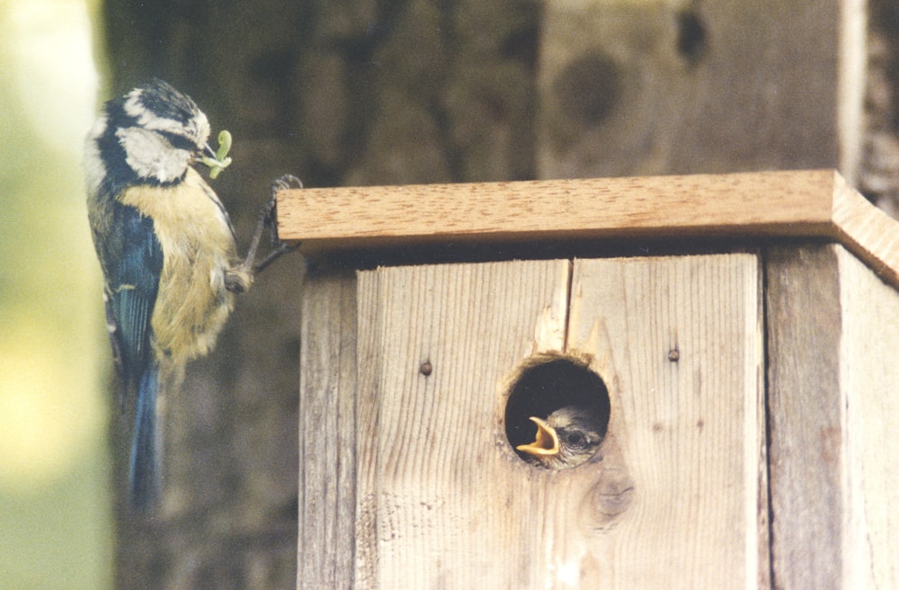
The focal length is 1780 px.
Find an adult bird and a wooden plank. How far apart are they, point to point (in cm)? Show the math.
Adult bird: pixel (160, 253), depth: about 53.1 cm
Wooden plank: pixel (561, 210), depth: about 42.0 cm
Offset across the image: about 11.3 cm
Depth offset = 53.1 - 42.0 = 11.1 cm
Total distance = sqrt(offset across the image^2 + depth offset^2) = sqrt(11.3^2 + 11.1^2) = 15.8 cm
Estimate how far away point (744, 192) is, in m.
0.414
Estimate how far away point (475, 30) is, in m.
0.574
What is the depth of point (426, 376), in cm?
42.6
